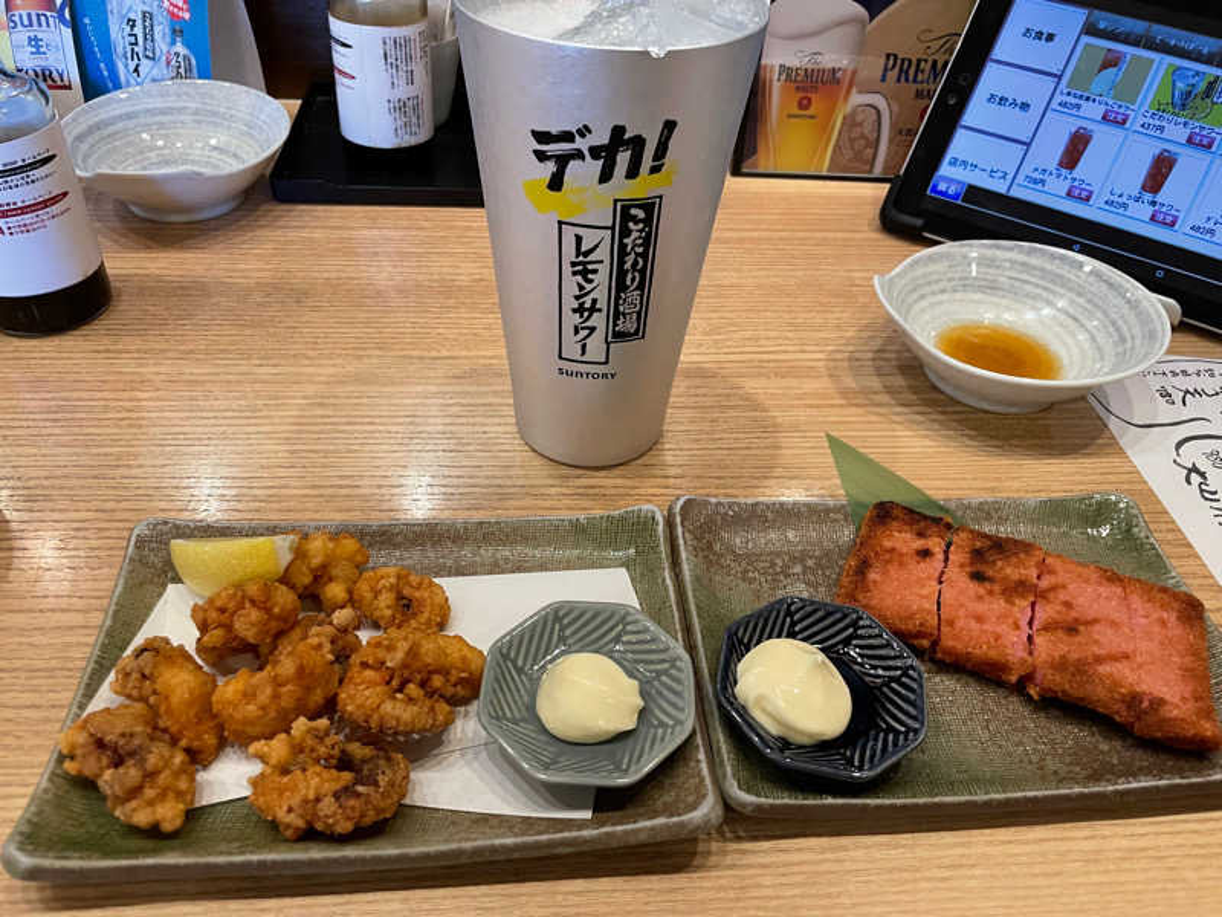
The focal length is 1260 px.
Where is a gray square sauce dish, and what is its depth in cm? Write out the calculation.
Pixel: (613, 644)
Edge pixels: (481, 690), (694, 697)
Span in the image = sqrt((694 - 481)^2 + (697 - 690)^2) = 213 px
Physical span: about 7.0 cm
Distance from the camera = focal length * physical span / span in the image = 1260 * 7.0 / 213 = 41.4 cm
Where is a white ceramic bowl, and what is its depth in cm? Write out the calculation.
Pixel: (1030, 306)
Edge pixels: (880, 297), (1170, 336)
Span in the image = sqrt((1170 - 880)^2 + (336 - 297)^2) = 293 px
Physical span: about 13.4 cm
Distance from the camera = focal length * physical span / span in the image = 1260 * 13.4 / 293 = 57.6 cm
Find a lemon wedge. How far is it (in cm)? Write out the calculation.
Pixel: (229, 560)
Edge pixels: (174, 566), (292, 554)
Span in the image = sqrt((292 - 174)^2 + (566 - 554)^2) = 119 px
Physical span: about 4.0 cm
Distance from the camera = focal length * physical span / span in the image = 1260 * 4.0 / 119 = 42.4 cm
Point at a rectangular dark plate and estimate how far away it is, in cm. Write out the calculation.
Pixel: (375, 168)
Edge pixels: (278, 156), (478, 167)
Span in the image = sqrt((478 - 278)^2 + (167 - 156)^2) = 200 px
Physical span: about 10.7 cm
Distance from the camera = focal length * physical span / span in the image = 1260 * 10.7 / 200 = 67.4 cm
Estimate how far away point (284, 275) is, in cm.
61.4
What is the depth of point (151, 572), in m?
0.44
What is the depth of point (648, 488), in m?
0.51
